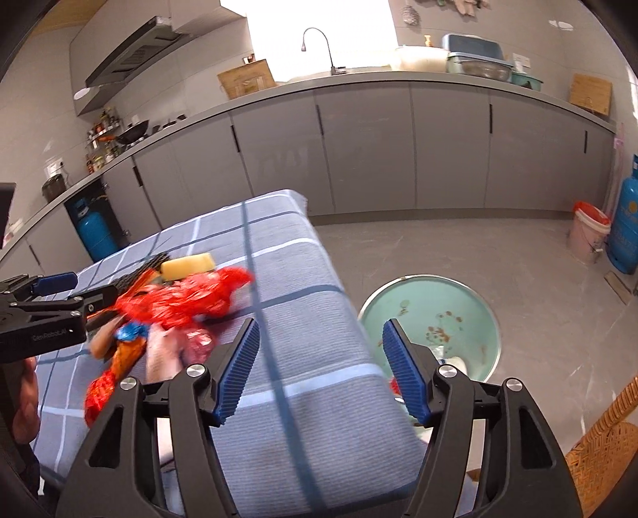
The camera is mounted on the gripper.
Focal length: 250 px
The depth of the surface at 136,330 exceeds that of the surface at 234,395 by 143 mm.
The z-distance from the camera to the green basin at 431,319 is 420 mm.
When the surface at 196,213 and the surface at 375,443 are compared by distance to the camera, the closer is the surface at 375,443.
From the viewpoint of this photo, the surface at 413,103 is 852 mm away.
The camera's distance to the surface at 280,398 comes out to 165 mm.
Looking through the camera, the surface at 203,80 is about 1293 mm away.
